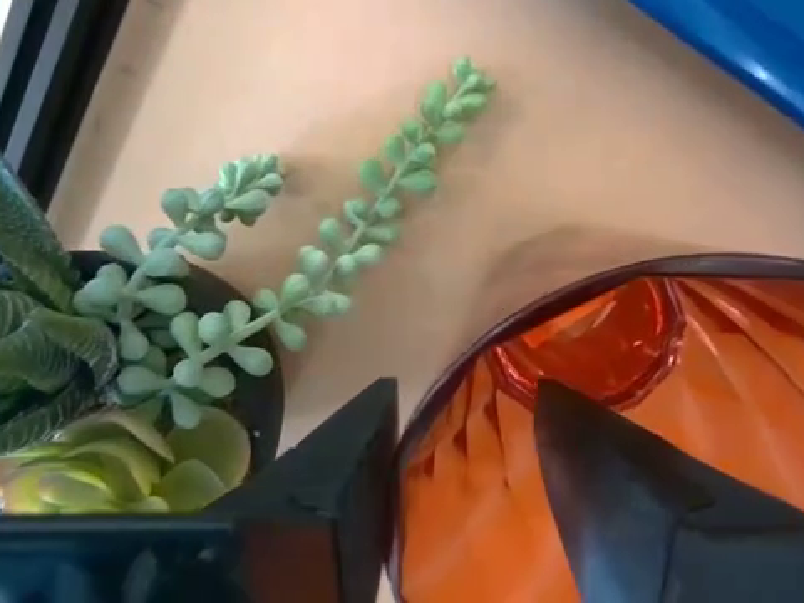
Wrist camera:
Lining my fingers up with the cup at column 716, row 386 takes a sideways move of 3 inches right.
